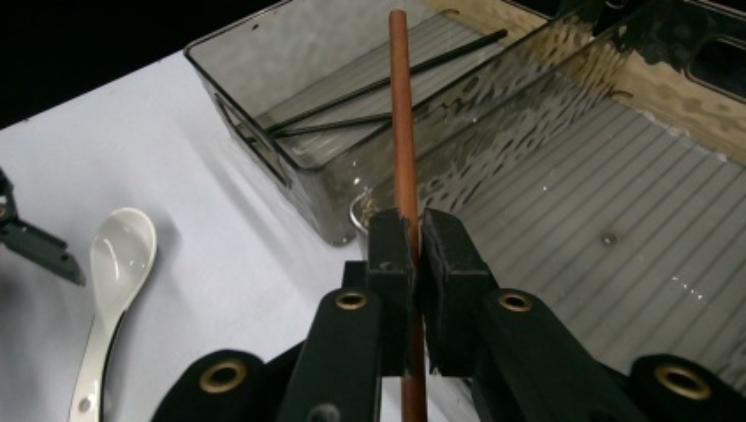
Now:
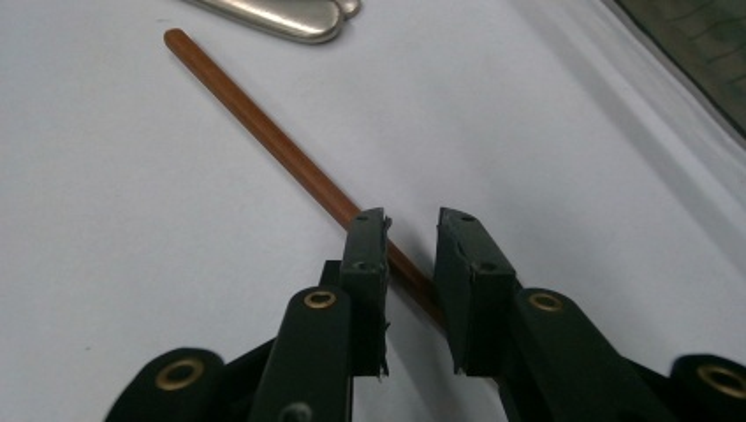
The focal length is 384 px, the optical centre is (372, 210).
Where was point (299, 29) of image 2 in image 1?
out of view
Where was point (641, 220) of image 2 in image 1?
out of view
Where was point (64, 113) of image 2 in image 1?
out of view
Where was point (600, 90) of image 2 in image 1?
out of view
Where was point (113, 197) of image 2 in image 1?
out of view
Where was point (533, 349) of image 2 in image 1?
on the gripper
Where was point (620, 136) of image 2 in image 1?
out of view
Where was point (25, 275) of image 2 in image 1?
out of view
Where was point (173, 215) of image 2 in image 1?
out of view
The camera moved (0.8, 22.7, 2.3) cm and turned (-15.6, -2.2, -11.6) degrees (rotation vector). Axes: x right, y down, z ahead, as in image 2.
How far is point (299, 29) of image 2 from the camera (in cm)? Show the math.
Same point in image 1: out of view, so can't triangulate
Estimated depth ≈ 14.0 cm
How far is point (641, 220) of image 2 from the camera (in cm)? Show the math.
Same point in image 1: out of view, so can't triangulate
Estimated depth ≈ 11.5 cm
